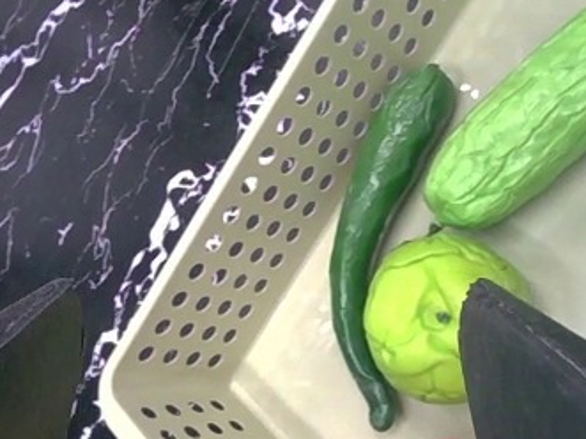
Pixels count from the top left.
quick q: the basket @ <289, 169> farther from cam than pixel <108, 284>? no
Could you tell me how far apart pixel <108, 284> and the basket @ <289, 169> really are? (in cm) 17.2 centimetres
Work out which of pixel <32, 427> and pixel <454, 425> is closer to the camera. pixel <32, 427>
Is pixel <100, 85> less than 100 centimetres away from where the picture was taken? yes
is pixel <454, 275> further away than 16 centimetres from cam yes
what is distance of pixel <310, 220> to the camera
(in cm) 37.1 centimetres
How far apart, point to point, are pixel <310, 220> and pixel <32, 427>? (in cm) 26.0 centimetres
